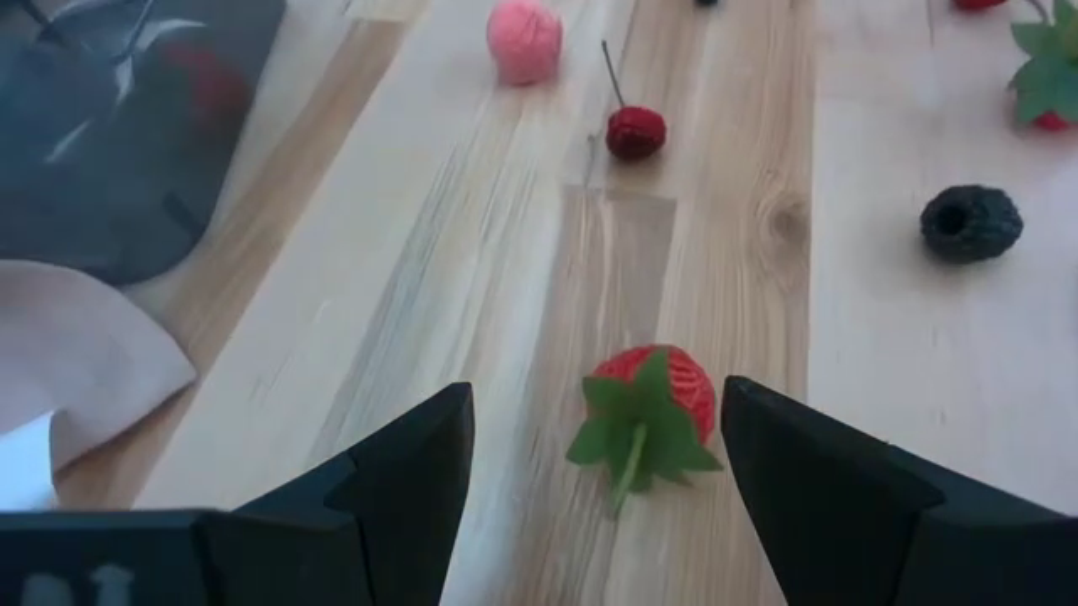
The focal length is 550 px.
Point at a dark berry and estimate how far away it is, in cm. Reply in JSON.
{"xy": [971, 221], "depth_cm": 15.8}
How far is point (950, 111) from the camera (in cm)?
20.0
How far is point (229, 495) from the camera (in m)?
0.149
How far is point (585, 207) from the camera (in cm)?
19.0
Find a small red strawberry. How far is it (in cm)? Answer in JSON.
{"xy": [649, 393], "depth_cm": 12.5}
